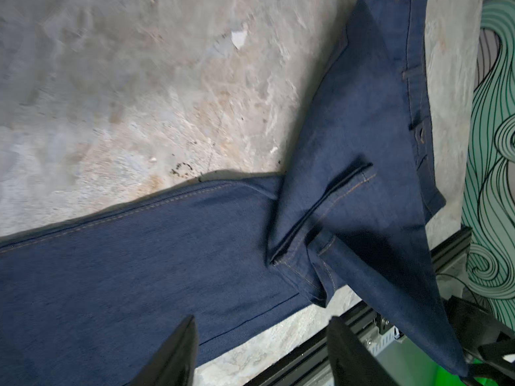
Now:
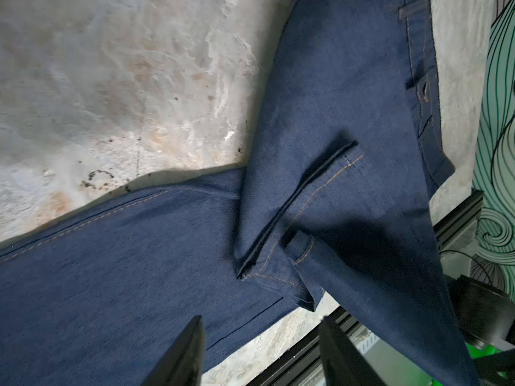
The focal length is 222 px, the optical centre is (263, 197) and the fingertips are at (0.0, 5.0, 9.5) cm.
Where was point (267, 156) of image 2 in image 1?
[304, 167]
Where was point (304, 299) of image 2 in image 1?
[317, 296]
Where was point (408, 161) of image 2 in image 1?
[409, 183]
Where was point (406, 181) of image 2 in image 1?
[407, 199]
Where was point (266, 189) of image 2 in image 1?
[300, 192]
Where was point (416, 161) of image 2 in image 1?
[416, 184]
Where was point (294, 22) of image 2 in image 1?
[331, 76]
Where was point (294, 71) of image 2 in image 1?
[330, 109]
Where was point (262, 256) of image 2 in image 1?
[292, 246]
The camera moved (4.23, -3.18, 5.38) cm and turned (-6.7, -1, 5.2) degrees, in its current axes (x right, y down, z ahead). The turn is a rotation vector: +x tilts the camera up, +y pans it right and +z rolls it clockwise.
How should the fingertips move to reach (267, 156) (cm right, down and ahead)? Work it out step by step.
Match in image 1: (304, 167)
Lens distortion: small
Without the rotation = (304, 167) rotated by (6.7, 1, -5.2) degrees = (305, 136)
Parallax in x = 305 − 267 = 38 px
Pixels from centre = 305 − 263 = 42 px
Depth = (focal length × move right − pixels from centre × move ahead) / parallax = (222 × 4.23 − 42 × 5.38) / 38 = (939.06 − 225.96) / 38 = 713.1 / 38 = 18.8 cm
Right of the camera ≈ 0.4 cm
Down from the camera ≈ -3.2 cm
Offset = (right, down, depth) − fingertips = (0.4, -3.2, 18.8) − (0.0, 5.0, 9.5) = (0.4, -8.2, 9.3) cm
Between the fingers? no
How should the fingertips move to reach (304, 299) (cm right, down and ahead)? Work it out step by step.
Match in image 1: (317, 296)
Lens distortion: small
Without the rotation = (317, 296) rotated by (6.7, 1, -5.2) degrees = (326, 262)
Parallax in y = 262 − 299 = -37 px
Pixels from centre = 262 − 197 = 65 px
Depth = (focal length × move down − pixels from centre × move ahead) / parallax = (222 × (-3.18) − 65 × 5.38) / (-37) = (-705.96 − 349.7) / (-37) = -1055.66 / (-37) = 28.5 cm
Right of the camera ≈ 5.4 cm
Down from the camera ≈ 12.3 cm
Offset = (right, down, depth) − fingertips = (5.4, 12.3, 28.5) − (0.0, 5.0, 9.5) = (5.4, 7.3, 19.0) cm
Between the fingers? no
